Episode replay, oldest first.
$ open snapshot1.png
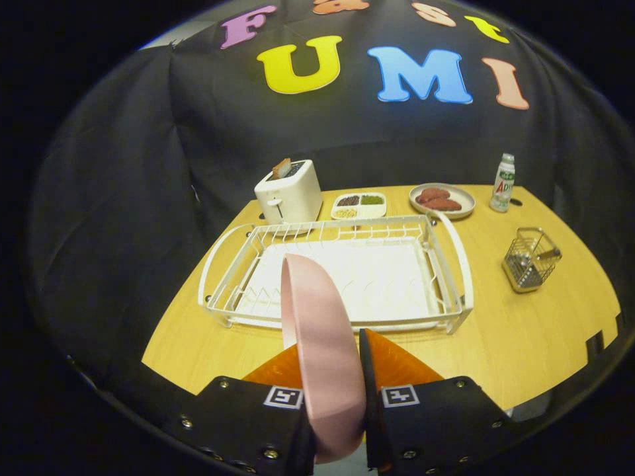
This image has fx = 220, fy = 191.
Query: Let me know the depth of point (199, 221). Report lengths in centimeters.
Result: 98.1 centimeters
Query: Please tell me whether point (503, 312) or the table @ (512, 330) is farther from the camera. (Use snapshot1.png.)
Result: Point (503, 312)
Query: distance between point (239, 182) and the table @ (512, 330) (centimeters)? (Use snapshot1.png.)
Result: 106.9 centimeters
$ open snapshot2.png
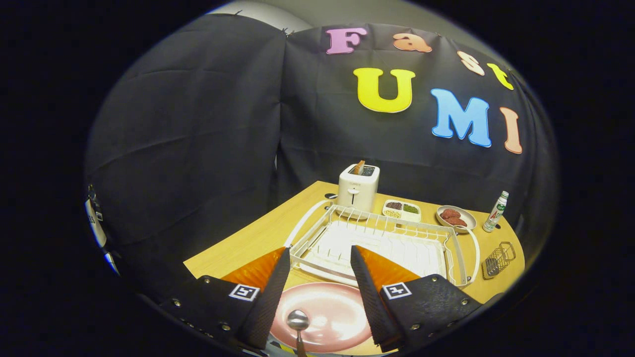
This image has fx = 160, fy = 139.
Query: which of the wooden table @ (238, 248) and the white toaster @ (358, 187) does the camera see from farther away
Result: The white toaster
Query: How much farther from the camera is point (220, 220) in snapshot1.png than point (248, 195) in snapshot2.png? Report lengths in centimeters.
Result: 17.8 centimeters
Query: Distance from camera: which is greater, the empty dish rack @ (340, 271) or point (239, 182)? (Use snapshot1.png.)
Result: Point (239, 182)
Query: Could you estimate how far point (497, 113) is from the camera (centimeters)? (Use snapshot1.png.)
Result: 47.2 centimeters
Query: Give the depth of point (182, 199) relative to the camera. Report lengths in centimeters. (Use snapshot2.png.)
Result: 53.0 centimeters
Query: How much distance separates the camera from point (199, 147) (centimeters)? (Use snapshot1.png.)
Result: 81.7 centimeters
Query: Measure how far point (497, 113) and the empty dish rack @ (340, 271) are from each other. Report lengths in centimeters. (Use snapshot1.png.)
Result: 91.0 centimeters
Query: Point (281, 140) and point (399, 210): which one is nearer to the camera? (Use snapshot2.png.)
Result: Point (399, 210)
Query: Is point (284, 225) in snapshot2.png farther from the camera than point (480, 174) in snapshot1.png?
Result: No
